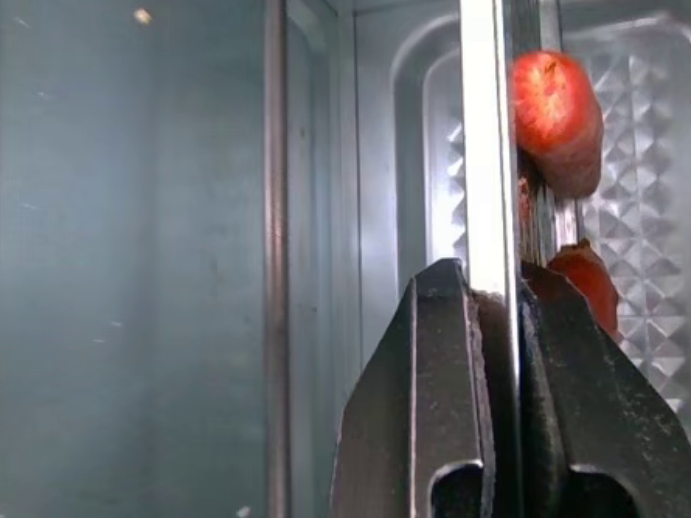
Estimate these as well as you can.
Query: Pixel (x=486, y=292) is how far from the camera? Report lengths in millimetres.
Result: 75mm
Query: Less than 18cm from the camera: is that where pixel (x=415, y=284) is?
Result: Yes
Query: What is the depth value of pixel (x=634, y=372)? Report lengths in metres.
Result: 0.064m
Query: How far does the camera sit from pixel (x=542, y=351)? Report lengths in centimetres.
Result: 6.6cm
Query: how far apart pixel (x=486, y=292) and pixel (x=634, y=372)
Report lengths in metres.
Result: 0.019m
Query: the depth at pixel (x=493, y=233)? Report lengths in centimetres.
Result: 7.6cm
